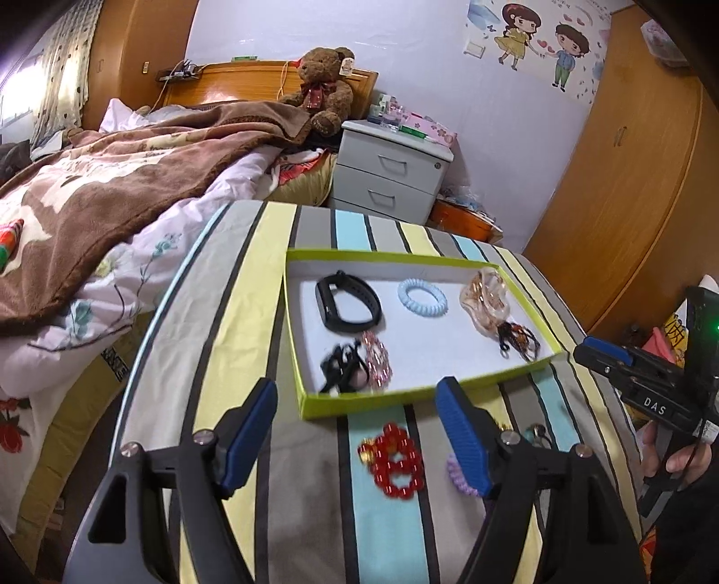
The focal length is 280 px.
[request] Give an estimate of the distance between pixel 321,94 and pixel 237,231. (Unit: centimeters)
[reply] 94.1 cm.
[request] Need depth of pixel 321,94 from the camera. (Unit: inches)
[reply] 33.7 in.
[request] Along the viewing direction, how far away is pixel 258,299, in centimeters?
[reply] 23.7 cm.
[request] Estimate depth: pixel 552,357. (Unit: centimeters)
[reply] 23.9 cm.
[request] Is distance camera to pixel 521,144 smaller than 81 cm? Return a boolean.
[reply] False
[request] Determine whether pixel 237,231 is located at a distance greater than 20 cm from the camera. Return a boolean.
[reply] True
